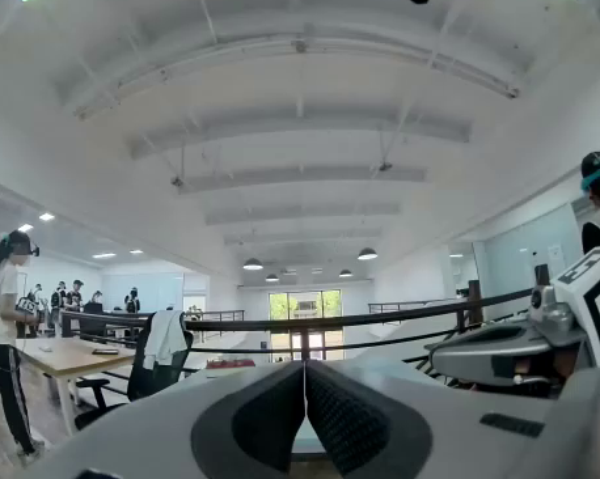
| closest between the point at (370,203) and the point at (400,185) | The point at (400,185) |
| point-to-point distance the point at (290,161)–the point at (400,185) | 2.68m |
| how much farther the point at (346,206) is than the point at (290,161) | 1.58m |
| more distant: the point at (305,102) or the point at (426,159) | The point at (426,159) |
